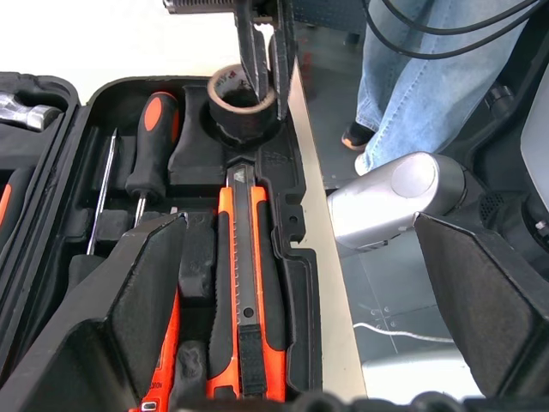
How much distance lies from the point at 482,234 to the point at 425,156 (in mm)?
338

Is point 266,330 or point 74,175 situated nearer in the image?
point 266,330

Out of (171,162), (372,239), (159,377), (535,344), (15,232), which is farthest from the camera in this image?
(372,239)

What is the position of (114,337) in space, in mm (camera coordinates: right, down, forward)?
(-29, 23, 61)

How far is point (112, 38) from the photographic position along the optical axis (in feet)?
1.046

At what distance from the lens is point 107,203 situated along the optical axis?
20.6 cm

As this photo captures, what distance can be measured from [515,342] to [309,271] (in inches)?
4.63

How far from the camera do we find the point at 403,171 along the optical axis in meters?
0.398

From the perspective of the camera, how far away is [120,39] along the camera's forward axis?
0.318 meters

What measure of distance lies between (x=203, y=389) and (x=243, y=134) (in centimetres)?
15.3

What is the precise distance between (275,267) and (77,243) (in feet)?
0.356

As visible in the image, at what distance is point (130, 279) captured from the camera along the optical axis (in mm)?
67

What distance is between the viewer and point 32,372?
0.051 metres

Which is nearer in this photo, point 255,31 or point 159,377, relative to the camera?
point 159,377

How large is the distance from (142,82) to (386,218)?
30.2 centimetres

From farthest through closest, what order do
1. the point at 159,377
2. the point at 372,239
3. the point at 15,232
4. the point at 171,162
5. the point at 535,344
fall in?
the point at 372,239, the point at 171,162, the point at 15,232, the point at 159,377, the point at 535,344

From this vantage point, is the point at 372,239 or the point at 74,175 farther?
the point at 372,239

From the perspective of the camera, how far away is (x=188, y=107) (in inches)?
9.44

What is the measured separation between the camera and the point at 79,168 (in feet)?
0.681

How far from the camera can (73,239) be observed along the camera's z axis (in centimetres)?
18.3

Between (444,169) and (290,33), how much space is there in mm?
252

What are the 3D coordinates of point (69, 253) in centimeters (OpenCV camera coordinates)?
(-11.0, 2.5, 18.1)

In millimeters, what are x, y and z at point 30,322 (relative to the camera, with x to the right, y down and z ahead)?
(-114, 53, 157)
